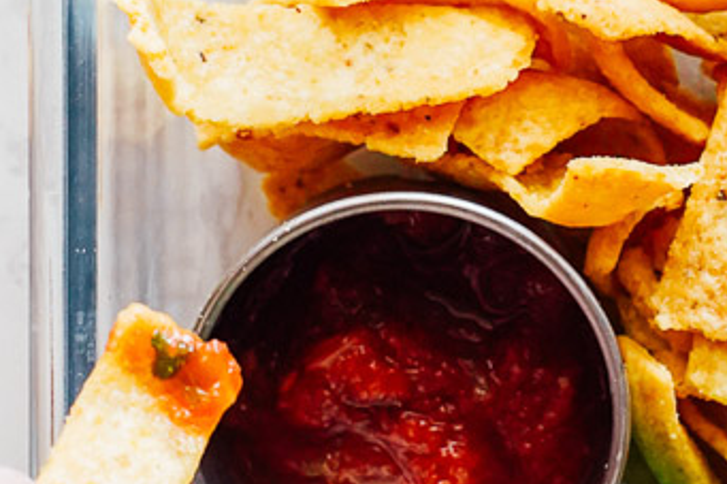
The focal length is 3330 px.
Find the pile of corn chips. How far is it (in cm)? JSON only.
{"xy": [696, 233], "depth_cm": 44.4}
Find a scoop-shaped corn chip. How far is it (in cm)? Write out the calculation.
Pixel: (316, 56)
Endpoints: (137, 50), (531, 56)
Size in pixels = √((531 − 137)² + (56 − 50)²) = 394 px
Real size ≈ 5.2 cm
Distance from the camera = focal length × real size / size in pixels = 3330 × 5.2 / 394 = 43.9 cm
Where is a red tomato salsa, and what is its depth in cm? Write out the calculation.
Pixel: (416, 399)
Endpoints: (233, 342), (606, 450)
Size in pixels = √((606 − 233)² + (450 − 342)²) = 388 px
Real size ≈ 5.2 cm
Distance from the camera = focal length × real size / size in pixels = 3330 × 5.2 / 388 = 44.6 cm
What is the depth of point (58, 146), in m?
0.454
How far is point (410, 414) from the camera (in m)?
0.443
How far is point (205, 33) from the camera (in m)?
0.438
